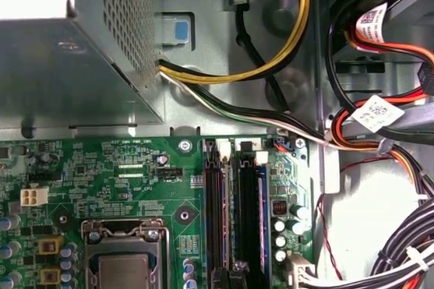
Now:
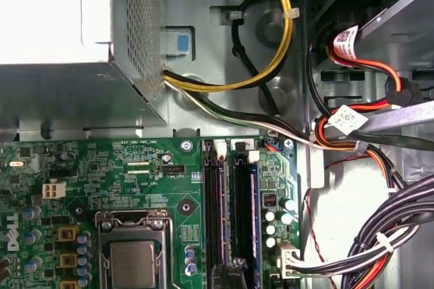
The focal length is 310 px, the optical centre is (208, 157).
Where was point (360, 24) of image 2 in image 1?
[390, 1]
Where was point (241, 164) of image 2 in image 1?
[247, 167]
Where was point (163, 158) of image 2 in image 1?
[158, 160]
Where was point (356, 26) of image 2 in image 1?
[385, 4]
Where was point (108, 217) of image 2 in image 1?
[96, 227]
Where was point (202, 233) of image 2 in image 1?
[203, 244]
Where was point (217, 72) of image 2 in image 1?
[220, 63]
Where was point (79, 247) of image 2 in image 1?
[63, 261]
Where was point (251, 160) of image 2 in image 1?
[258, 162]
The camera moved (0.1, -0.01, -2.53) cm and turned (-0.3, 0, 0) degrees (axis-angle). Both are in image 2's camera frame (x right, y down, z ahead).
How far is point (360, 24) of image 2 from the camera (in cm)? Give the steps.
In image 1: (390, 1)
Lens distortion: small
With the camera's turn undone = (390, 1) rotated by (0.3, 0, 0) degrees = (390, -1)
Shift in x = 390 - 360 = 30 px
Pixels from centre = 390 - 208 = 182 px
Depth = (focal length * move right - pixels from centre * move ahead) / shift = (310 * 0.1 - 182 * (-2.53)) / 30 = (31 - (-460.46)) / 30 = 491.46 / 30 = 16.4 cm
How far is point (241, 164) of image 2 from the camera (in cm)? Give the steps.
In image 1: (247, 167)
Lens distortion: small
With the camera's turn undone = (247, 167) rotated by (0.3, 0, 0) degrees = (247, 165)
Shift in x = 247 - 241 = 6 px, too small to triangulate
Depth ~ 20.7 cm
